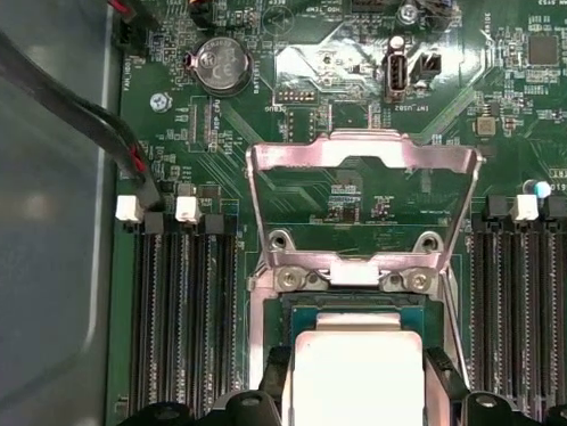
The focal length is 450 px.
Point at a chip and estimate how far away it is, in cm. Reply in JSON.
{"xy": [542, 44], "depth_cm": 17.2}
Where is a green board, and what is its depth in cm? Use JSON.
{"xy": [509, 96], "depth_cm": 17.2}
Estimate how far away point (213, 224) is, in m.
0.151
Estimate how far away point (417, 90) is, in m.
0.172
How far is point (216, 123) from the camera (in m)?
0.172
